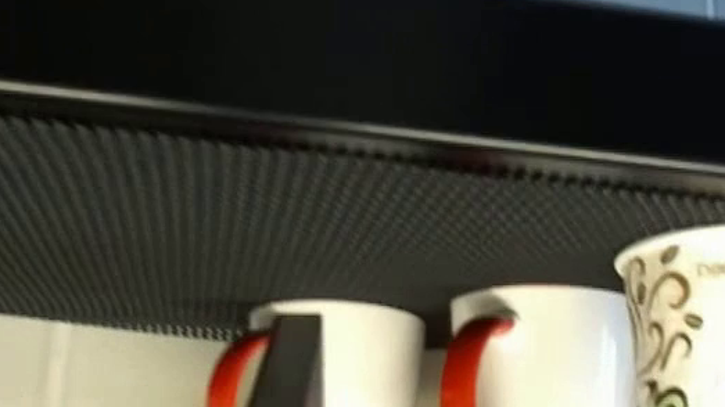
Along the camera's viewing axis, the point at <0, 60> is 25.2 centimetres out.
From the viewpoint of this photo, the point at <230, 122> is 26.2 centimetres away.
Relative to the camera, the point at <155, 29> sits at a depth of 26.2 centimetres.
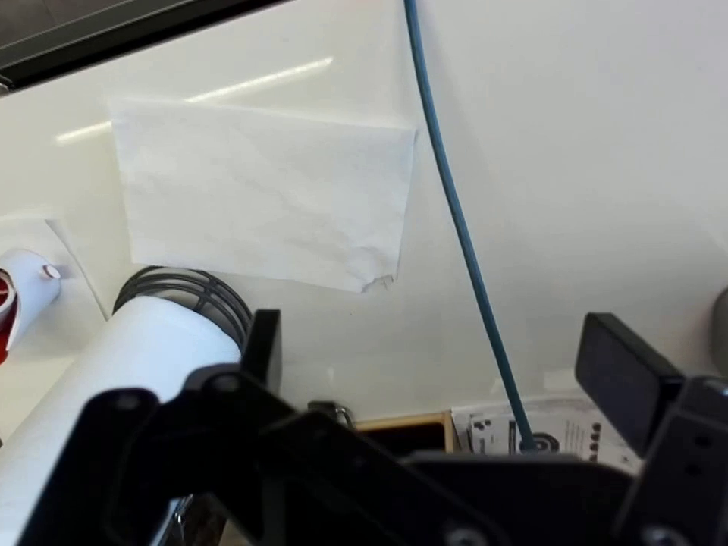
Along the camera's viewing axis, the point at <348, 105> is 48.5 centimetres out.
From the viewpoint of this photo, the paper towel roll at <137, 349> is 50.7 centimetres away.
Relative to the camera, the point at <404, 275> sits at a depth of 57.2 centimetres.
